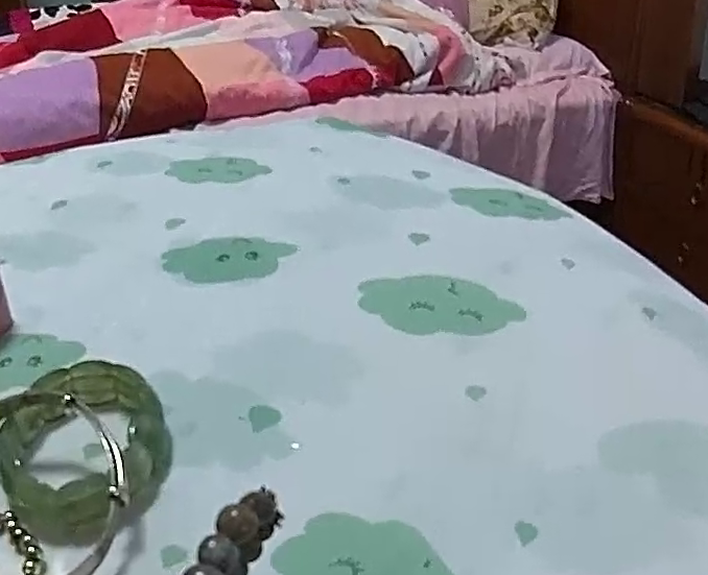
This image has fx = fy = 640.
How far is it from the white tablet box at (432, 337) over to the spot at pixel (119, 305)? No white tablet box in view, so I can't say.
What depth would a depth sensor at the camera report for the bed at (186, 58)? About 108.7 cm.
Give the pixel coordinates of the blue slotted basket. The camera can't see the blue slotted basket from here.
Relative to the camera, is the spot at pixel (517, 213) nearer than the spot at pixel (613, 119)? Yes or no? Yes.
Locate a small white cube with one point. I can't tell, because I don't see any small white cube.
